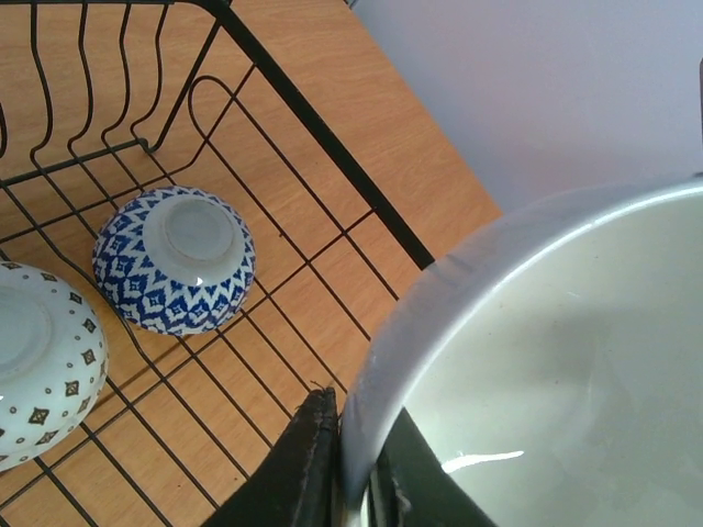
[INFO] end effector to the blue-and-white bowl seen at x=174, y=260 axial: 178 millimetres
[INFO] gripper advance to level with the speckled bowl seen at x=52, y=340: 105 millimetres
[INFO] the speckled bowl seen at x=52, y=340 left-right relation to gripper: left
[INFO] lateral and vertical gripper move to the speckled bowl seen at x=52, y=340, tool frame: left by 154 millimetres; down by 61 millimetres
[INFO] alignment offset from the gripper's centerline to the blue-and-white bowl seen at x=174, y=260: left by 117 millimetres; down by 50 millimetres
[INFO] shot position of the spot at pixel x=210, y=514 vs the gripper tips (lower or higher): lower
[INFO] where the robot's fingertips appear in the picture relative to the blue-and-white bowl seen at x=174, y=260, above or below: below
